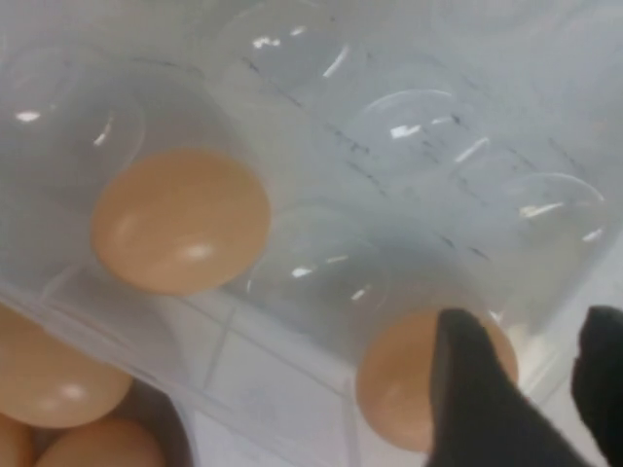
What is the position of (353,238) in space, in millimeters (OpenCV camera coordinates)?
(18, 0, 205)

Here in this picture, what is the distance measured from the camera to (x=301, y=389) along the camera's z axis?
0.222 metres

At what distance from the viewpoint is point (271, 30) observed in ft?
0.616

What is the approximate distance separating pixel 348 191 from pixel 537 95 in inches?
2.68

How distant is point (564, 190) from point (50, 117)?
173 mm

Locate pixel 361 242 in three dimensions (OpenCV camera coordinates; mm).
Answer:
(20, 1, 206)

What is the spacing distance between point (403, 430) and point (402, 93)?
107 mm

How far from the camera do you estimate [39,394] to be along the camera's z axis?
179 millimetres

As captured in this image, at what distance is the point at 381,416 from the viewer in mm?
184

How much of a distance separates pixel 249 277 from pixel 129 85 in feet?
0.250

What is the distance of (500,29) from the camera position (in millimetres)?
187

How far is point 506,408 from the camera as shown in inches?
3.04

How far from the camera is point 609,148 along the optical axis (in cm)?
19.6

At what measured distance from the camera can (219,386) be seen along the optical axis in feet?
0.732

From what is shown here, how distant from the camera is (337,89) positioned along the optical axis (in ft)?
0.630

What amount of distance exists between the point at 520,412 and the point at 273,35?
0.480 ft

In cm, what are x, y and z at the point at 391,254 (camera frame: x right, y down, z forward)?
(3.1, 0.5, 20.6)

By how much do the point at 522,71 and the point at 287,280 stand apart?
0.104 m
